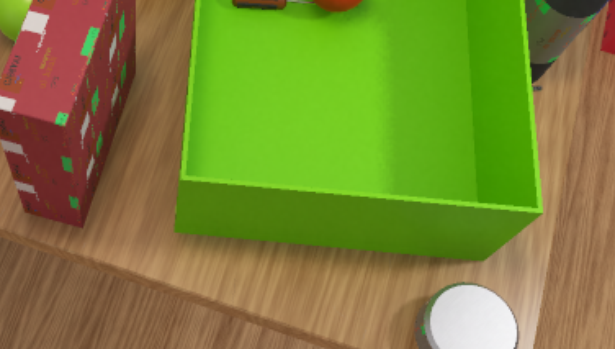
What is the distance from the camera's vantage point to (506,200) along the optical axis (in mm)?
765

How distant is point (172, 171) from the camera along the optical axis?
78.4cm

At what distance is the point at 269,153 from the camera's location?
0.810 meters

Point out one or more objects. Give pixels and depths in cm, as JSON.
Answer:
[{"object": "can", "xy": [466, 331], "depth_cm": 73.5}]

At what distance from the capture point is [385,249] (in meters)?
0.786

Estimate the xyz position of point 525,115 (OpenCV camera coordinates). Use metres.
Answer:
(0.186, -0.049, 0.749)

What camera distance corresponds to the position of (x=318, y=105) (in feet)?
2.769

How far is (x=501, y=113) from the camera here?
80.2cm

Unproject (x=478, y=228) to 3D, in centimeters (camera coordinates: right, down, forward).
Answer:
(14.6, 4.9, 73.4)

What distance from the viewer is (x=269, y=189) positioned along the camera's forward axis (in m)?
0.666

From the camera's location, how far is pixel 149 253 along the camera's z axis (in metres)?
0.742
